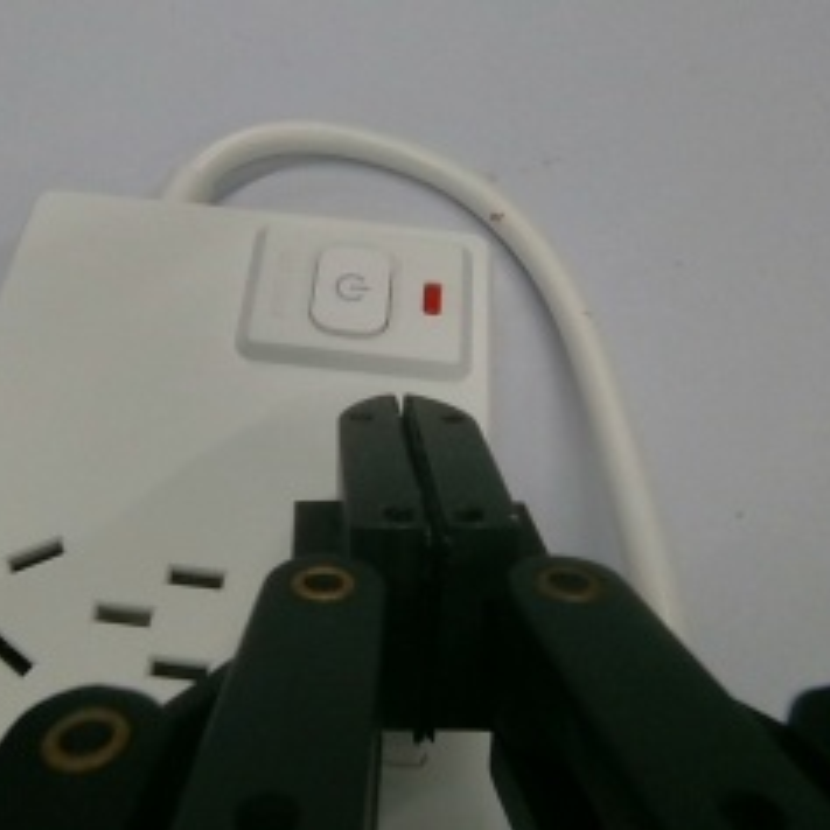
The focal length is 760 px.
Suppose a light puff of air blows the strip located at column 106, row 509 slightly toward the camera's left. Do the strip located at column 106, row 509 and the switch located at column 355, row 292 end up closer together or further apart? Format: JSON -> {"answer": "further apart"}
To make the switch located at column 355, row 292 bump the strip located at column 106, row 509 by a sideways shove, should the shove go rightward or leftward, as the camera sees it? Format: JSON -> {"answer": "leftward"}
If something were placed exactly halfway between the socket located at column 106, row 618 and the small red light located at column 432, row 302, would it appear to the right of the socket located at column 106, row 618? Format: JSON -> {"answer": "yes"}
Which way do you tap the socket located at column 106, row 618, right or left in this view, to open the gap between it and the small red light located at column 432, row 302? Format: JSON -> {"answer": "left"}
